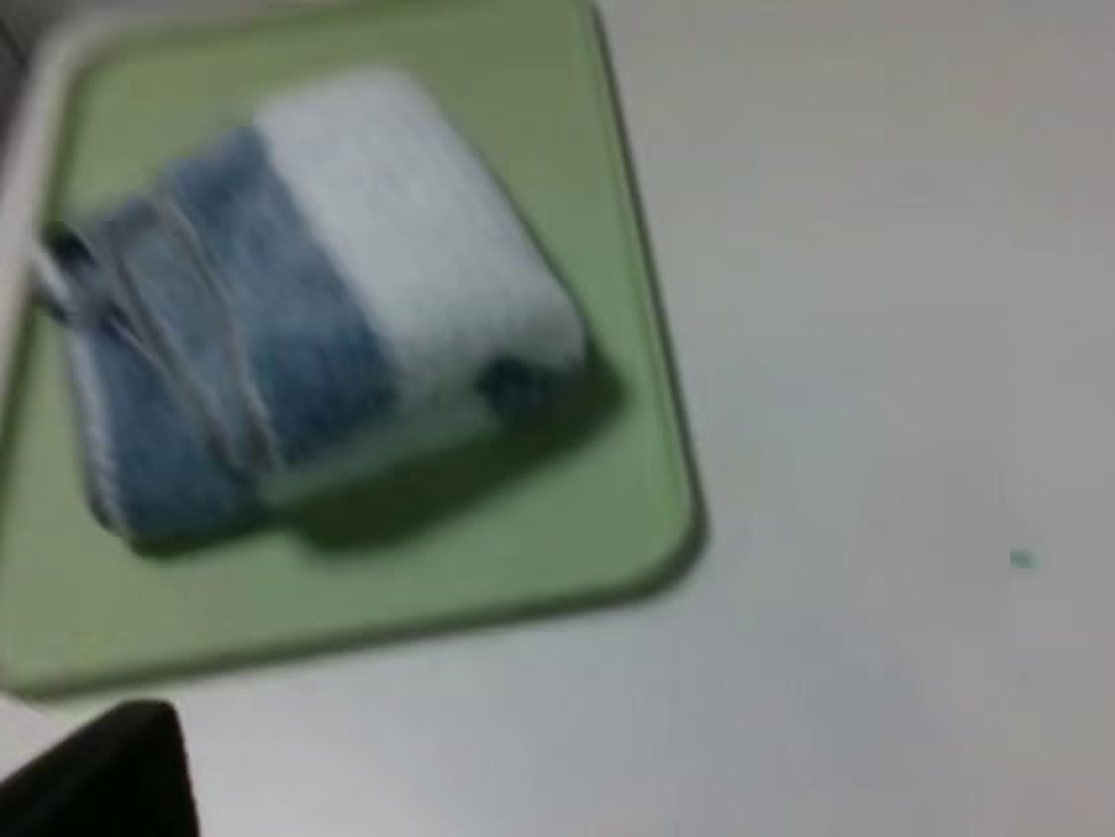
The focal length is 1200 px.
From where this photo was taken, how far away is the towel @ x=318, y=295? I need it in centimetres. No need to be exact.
From where the picture was taken, the towel @ x=318, y=295 is about 40 cm away.
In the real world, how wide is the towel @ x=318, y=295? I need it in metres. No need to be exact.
The span of the towel @ x=318, y=295 from edge to edge is 0.17 m.
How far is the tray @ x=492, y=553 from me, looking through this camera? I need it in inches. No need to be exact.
The camera is separated from the tray @ x=492, y=553 by 17 in.
